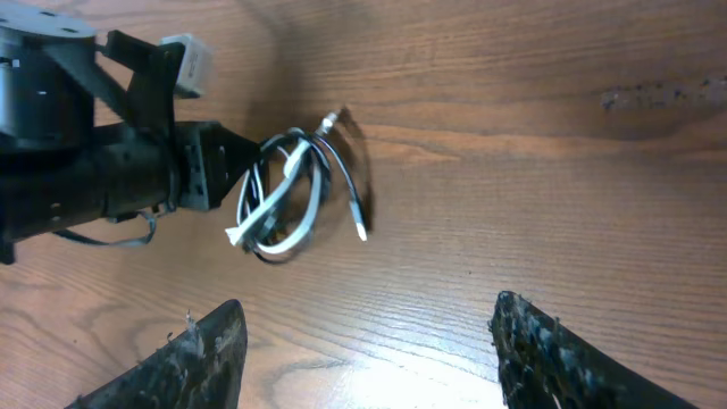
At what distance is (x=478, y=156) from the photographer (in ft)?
0.97

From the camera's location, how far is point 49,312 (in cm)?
52.1

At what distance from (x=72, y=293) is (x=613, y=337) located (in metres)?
0.62

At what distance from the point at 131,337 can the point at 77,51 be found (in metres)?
0.37

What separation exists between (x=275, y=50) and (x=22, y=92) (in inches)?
10.26

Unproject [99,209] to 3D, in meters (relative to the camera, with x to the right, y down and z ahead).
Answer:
(-0.166, 0.004, 0.233)

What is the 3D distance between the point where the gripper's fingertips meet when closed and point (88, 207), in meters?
0.21

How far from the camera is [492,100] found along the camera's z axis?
296 millimetres

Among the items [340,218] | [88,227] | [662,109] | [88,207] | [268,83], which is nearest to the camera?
[88,207]

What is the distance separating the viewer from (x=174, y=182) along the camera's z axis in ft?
0.90

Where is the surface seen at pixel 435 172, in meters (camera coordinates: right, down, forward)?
(0.063, -0.026, 0.308)

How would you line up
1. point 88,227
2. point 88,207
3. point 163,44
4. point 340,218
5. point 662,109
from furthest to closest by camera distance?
point 88,227, point 340,218, point 163,44, point 662,109, point 88,207

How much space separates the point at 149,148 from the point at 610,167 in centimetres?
32.4

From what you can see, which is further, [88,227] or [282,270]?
[88,227]

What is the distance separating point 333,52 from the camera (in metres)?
0.37

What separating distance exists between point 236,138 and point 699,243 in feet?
1.14

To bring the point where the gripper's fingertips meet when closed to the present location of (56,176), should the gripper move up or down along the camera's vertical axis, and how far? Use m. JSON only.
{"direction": "up", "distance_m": 0.050}

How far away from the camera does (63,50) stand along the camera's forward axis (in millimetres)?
183

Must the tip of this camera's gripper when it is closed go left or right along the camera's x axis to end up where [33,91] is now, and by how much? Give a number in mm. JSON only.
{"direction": "left", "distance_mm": 162}

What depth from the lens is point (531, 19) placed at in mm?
292

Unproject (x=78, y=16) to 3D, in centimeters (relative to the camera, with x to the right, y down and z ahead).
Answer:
(-45.7, -30.3, 59.3)

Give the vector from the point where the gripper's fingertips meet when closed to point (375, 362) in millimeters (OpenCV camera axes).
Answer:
(13, 100, 214)

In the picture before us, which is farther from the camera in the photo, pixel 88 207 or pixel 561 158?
pixel 561 158

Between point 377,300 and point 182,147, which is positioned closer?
point 182,147

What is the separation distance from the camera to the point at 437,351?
28.8 cm

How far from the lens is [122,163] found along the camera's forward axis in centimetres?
24.1

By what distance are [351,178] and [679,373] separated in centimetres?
26.7
